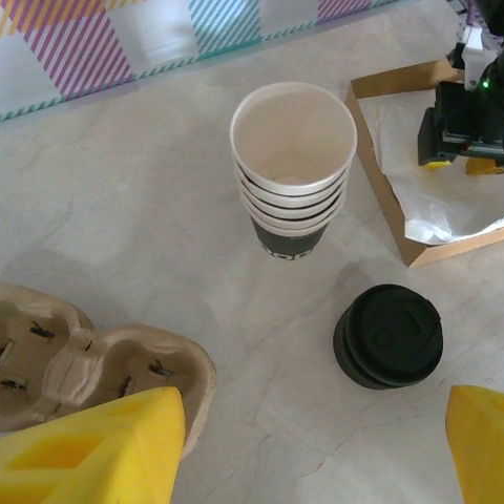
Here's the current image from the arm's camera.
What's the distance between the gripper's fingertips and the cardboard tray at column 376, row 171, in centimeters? The cardboard tray is 38.7 cm away.
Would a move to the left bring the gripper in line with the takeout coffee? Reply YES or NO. NO
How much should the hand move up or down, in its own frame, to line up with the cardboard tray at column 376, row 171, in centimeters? Move 4.5 cm down.
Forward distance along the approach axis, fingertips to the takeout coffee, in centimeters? Estimated 21.2 cm.
